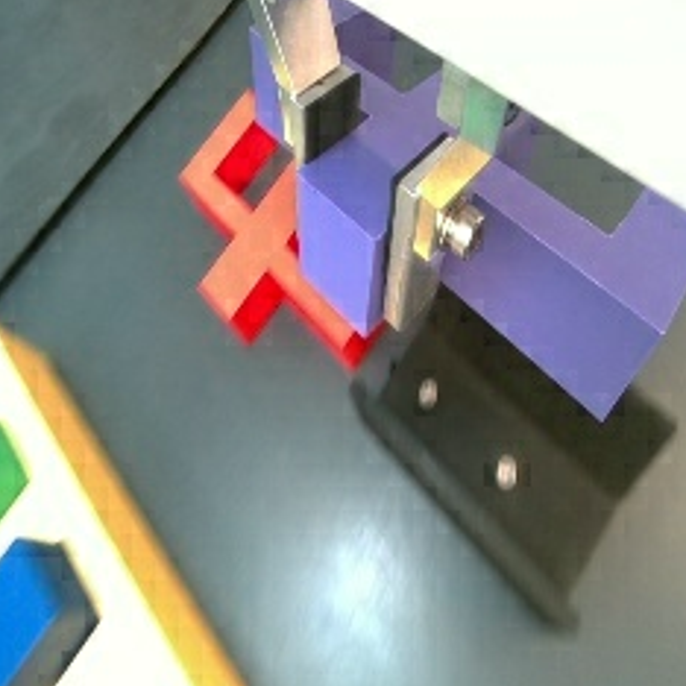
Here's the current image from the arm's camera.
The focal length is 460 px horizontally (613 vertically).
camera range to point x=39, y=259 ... 35.9 centimeters.
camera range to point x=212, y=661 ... 22.8 centimeters.
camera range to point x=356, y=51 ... 21.5 centimeters.
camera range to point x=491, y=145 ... 11.7 centimeters.
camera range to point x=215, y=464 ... 27.9 centimeters.
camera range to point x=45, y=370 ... 30.7 centimeters.
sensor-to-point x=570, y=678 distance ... 21.4 centimeters.
